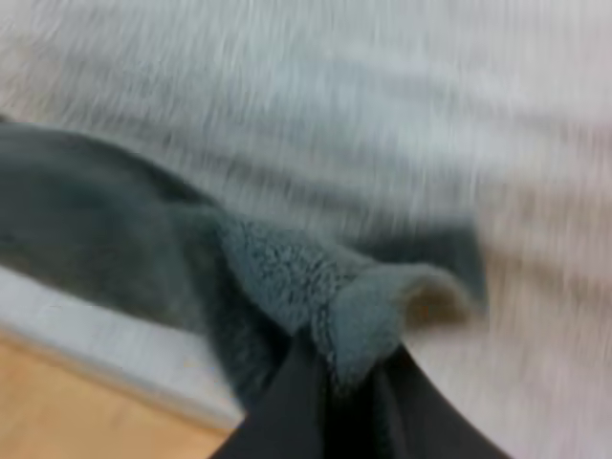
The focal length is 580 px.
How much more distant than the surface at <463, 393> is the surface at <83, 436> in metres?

Approx. 0.066 metres

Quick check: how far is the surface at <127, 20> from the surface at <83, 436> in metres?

Approx. 0.270 metres

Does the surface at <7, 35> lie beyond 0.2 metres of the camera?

Yes

